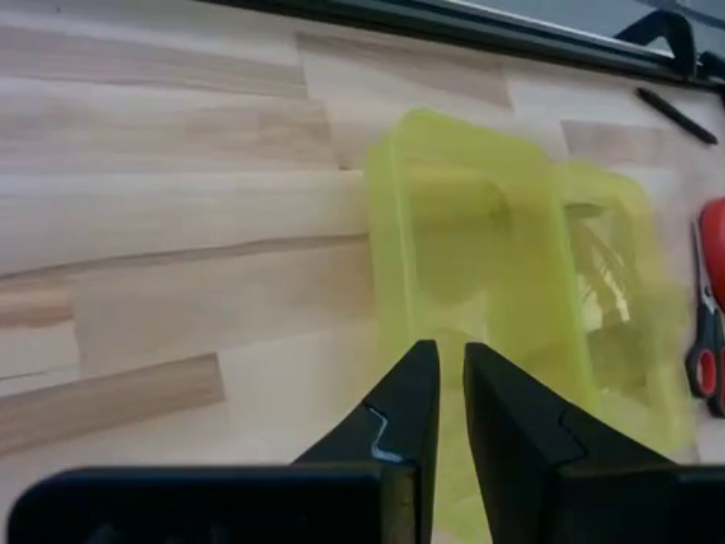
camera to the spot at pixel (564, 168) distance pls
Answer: ~34.9cm
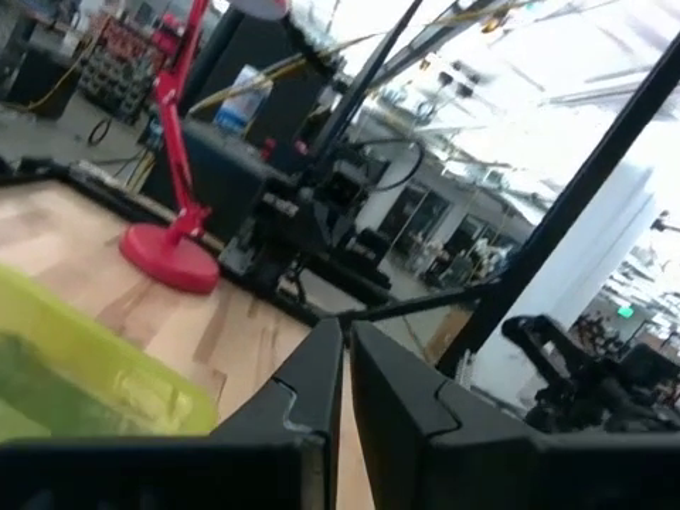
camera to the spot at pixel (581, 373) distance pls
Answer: ~70.4cm
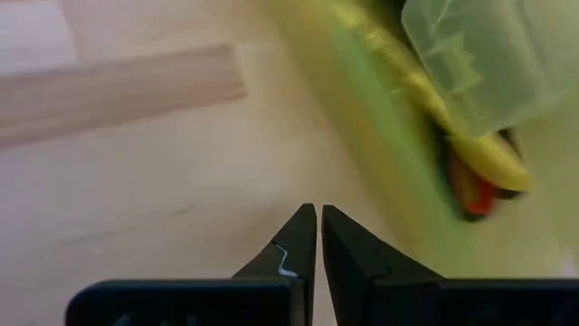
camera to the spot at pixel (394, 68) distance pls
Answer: ~14.3cm
